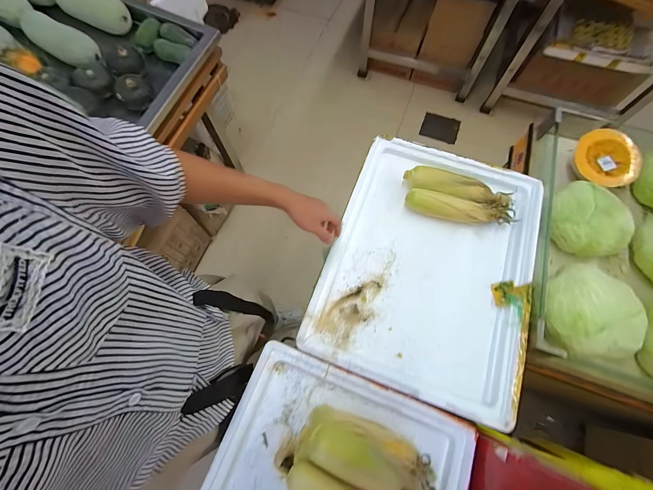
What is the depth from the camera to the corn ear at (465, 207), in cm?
69.9
